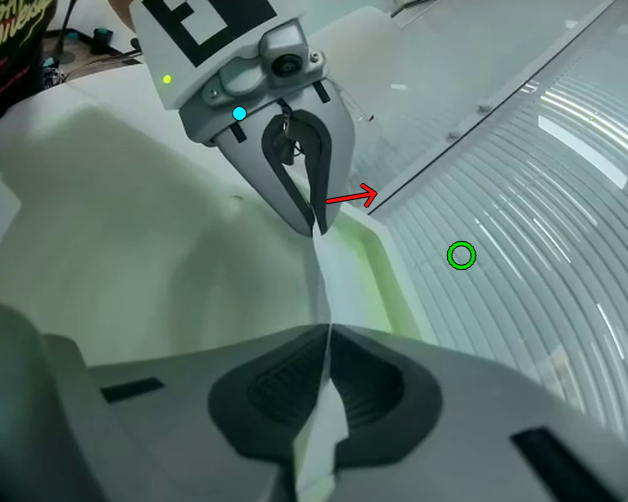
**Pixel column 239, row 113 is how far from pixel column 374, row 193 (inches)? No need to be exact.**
15 inches.

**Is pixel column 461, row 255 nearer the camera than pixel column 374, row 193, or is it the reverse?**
Pixel column 461, row 255.

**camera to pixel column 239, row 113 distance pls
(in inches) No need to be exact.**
4 inches.

